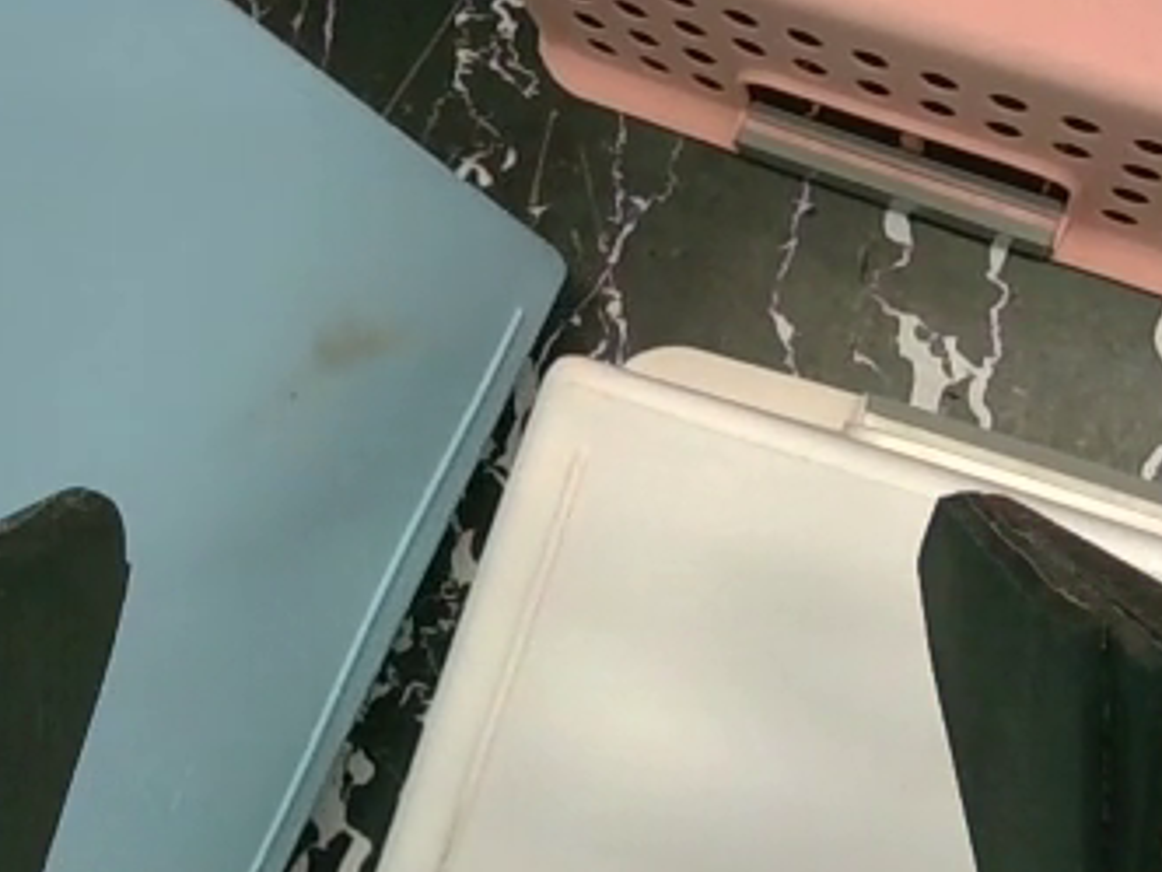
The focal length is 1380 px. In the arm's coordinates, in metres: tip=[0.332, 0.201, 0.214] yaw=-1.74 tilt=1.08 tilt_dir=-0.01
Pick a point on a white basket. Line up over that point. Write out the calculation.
White basket: at (698, 842)
Where the gripper would land: (711, 553)
Gap right in the picture ≈ -0.004 m
Gap up in the picture ≈ -0.052 m
Picture right, in the arm's axes = (cos(yaw), sin(yaw)) = (cos(-1.74), sin(-1.74)) = (-0.168, -0.986)
Picture up, in the arm's axes = (-sin(yaw), cos(yaw)) = (0.986, -0.168)
Move = gap right × picture right + gap up × picture up = -0.004 × (-0.168, -0.986) + (-0.052) × (0.986, -0.168) = (-0.051, 0.013) m
Goal = tip + move = (0.332, 0.201) + (-0.051, 0.013) = (0.281, 0.214) m
Length of the move = √((-0.051)² + 0.013²) = 0.053 m
Lined up before the move (within 0.02 m)? 0.053 ≥ 0.02, so no
